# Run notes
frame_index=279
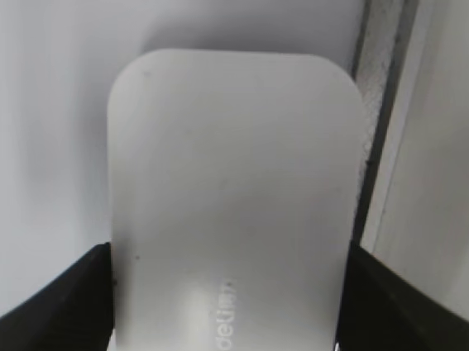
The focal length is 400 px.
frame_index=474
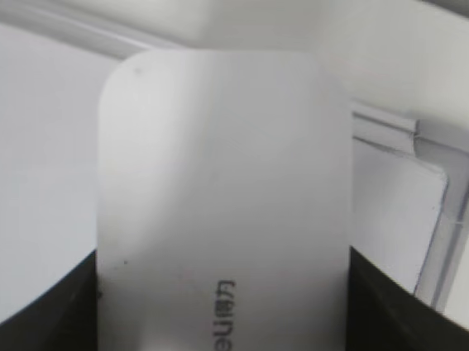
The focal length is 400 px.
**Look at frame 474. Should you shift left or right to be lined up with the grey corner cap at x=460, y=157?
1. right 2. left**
1.

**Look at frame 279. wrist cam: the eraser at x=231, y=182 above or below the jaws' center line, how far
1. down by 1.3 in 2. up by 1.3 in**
2.

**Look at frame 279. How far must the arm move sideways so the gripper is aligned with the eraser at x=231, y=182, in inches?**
Right by 0.1 in.

